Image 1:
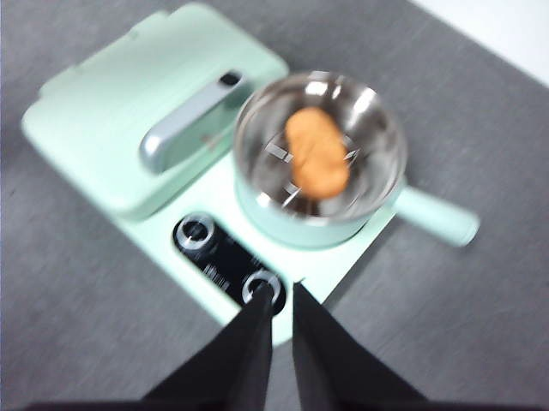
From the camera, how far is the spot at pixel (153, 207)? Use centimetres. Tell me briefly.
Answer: Around 38.5 centimetres.
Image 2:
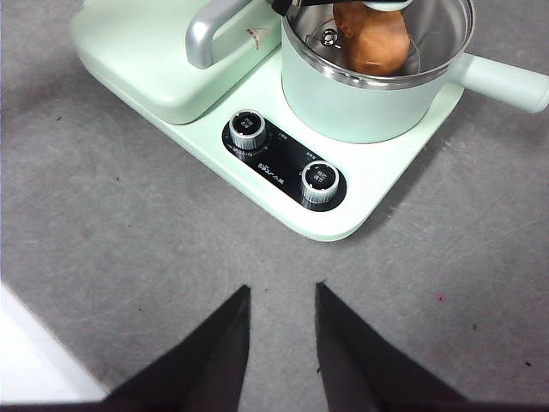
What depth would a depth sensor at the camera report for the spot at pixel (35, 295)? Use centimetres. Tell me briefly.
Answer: The spot at pixel (35, 295) sits about 36.5 centimetres away.
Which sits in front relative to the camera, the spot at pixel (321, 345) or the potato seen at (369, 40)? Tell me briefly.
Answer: The spot at pixel (321, 345).
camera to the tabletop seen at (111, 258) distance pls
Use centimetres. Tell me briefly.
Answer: Depth: 38.0 centimetres.
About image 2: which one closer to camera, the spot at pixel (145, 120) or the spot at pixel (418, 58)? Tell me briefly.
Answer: The spot at pixel (418, 58) is nearer the lens.
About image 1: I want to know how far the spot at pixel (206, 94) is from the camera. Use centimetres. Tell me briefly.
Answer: I'd say 37.2 centimetres.
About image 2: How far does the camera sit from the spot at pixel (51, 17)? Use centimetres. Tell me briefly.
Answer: Estimated at 51.5 centimetres.
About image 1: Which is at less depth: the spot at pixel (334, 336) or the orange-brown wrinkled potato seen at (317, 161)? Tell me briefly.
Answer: Looks like the spot at pixel (334, 336).
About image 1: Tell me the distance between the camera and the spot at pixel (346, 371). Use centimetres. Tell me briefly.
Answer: About 7.4 centimetres from the camera.
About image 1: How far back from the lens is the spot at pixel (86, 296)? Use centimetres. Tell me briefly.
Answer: Approximately 41.1 centimetres.
